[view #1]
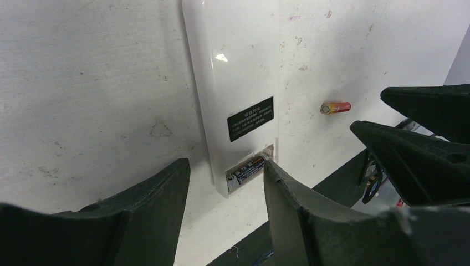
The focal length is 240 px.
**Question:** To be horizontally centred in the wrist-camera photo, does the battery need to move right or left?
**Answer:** Left.

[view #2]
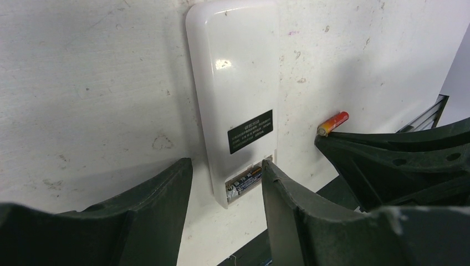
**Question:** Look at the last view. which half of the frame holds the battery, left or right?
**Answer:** Right.

